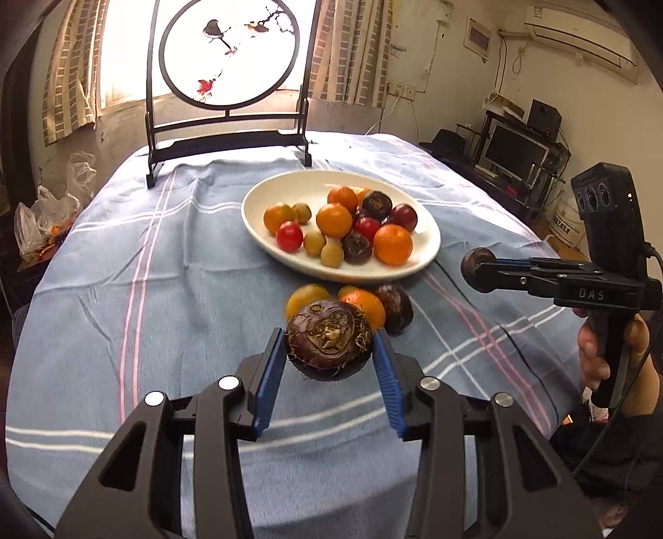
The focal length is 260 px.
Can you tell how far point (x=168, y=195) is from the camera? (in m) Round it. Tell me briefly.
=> Maybe 0.36 m.
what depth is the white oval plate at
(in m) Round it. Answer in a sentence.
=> I'd say 0.34 m.
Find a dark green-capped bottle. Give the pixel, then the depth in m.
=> I'd need a view that shows the dark green-capped bottle, and this one doesn't.
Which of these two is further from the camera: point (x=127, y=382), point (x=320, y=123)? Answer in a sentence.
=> Point (x=320, y=123), it's more distant.
